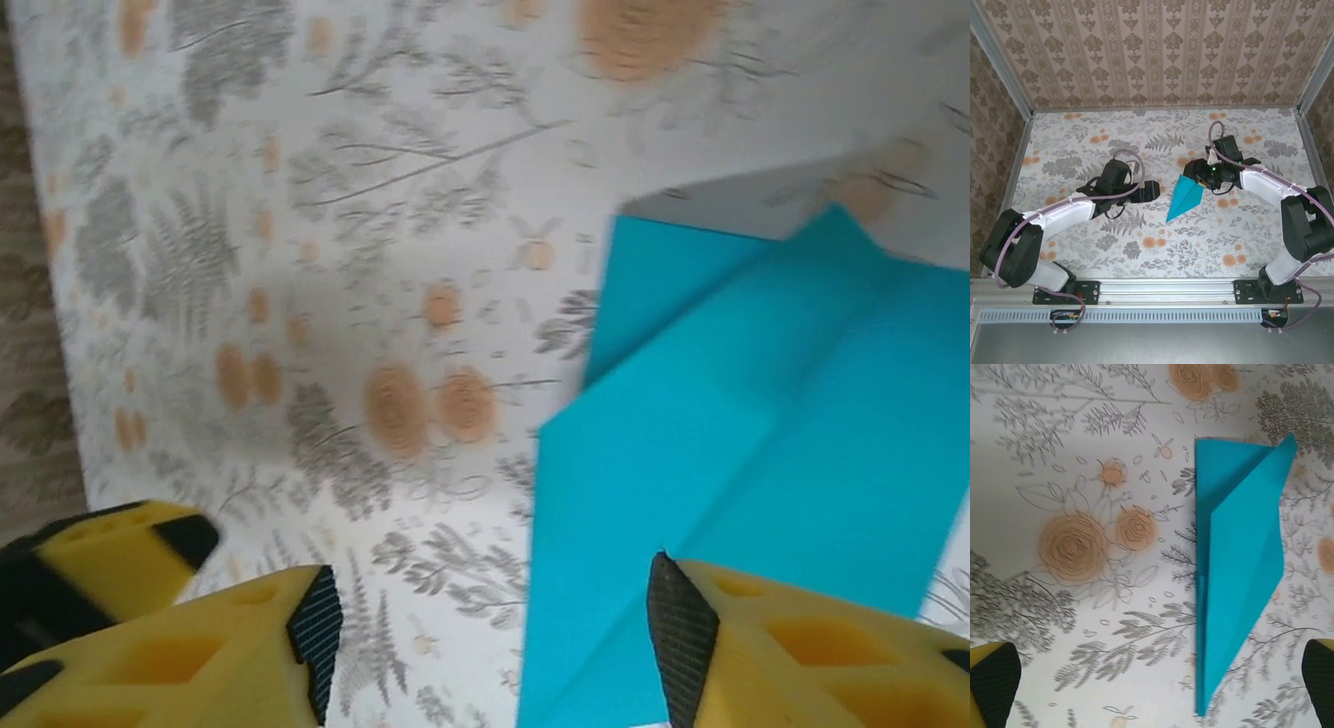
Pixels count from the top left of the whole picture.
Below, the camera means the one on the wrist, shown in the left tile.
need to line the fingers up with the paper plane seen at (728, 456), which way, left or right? right
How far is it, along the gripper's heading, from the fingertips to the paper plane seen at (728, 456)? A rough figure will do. approximately 6 centimetres
